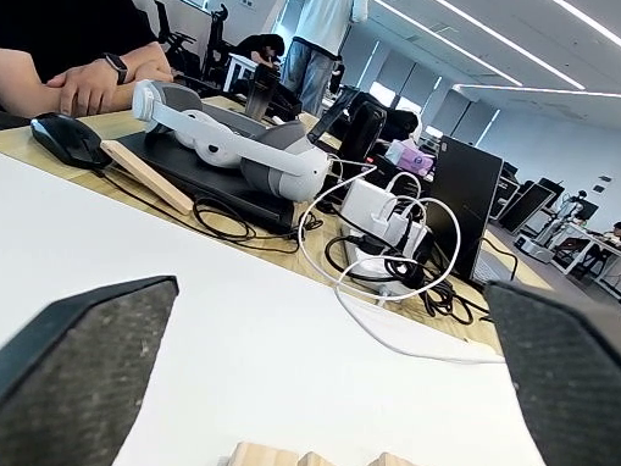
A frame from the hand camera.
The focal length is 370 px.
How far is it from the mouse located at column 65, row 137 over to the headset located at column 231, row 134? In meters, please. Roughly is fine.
~0.20 meters.
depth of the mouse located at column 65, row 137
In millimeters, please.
~453 millimeters.
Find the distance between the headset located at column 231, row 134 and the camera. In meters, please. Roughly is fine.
~0.53 meters.
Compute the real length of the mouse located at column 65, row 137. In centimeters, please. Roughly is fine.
~10 centimeters.
